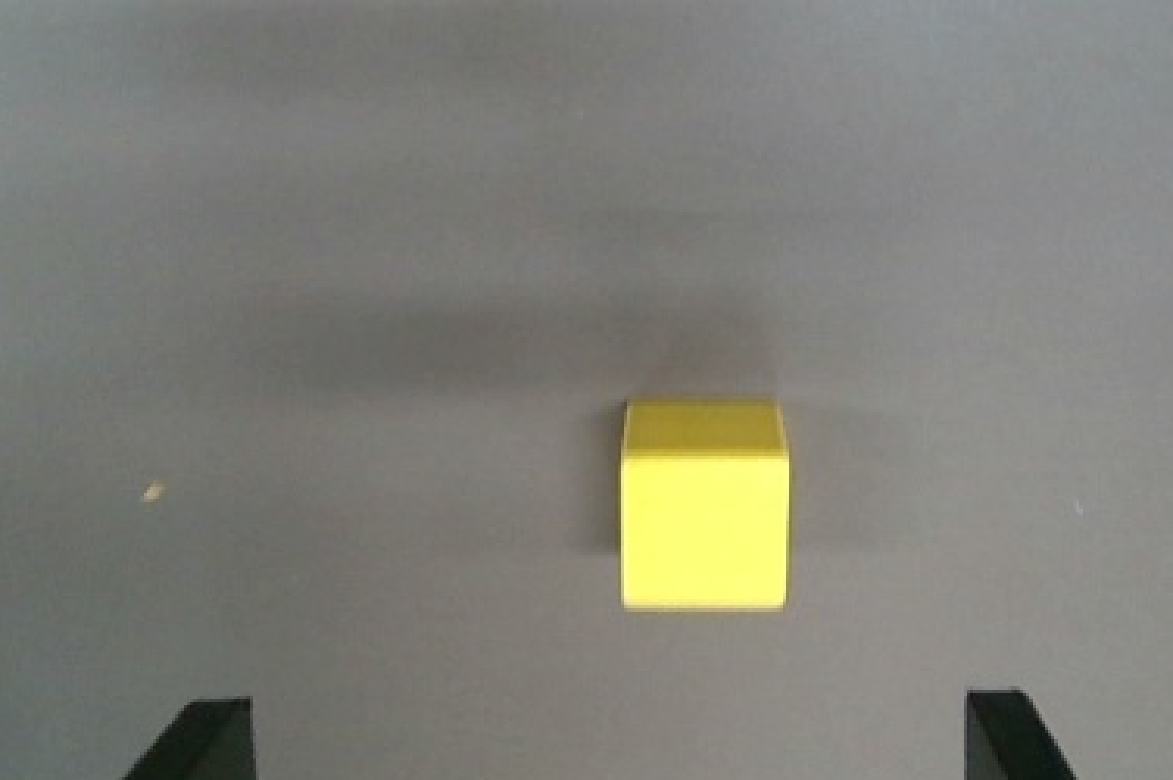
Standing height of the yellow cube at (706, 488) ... 45 millimeters
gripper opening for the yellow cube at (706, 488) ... 49 millimeters
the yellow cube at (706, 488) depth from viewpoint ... 352 millimeters
